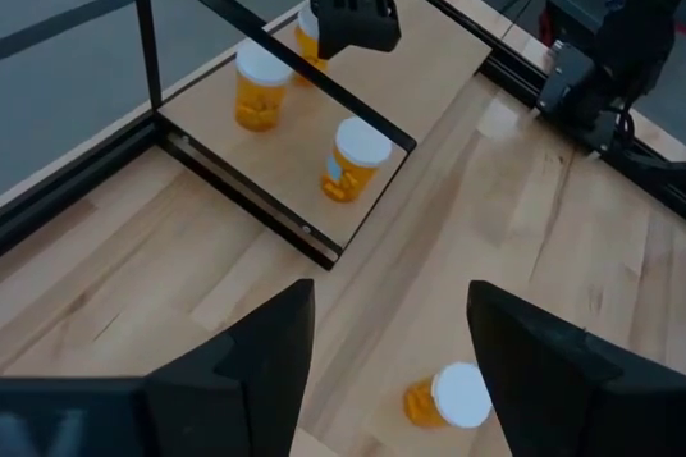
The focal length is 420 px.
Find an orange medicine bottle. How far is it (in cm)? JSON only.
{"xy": [362, 149], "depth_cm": 31.5}
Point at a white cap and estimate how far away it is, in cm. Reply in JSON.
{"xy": [458, 387], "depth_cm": 30.0}
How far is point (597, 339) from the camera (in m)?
0.073
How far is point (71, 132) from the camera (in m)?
1.257
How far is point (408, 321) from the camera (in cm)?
38.5
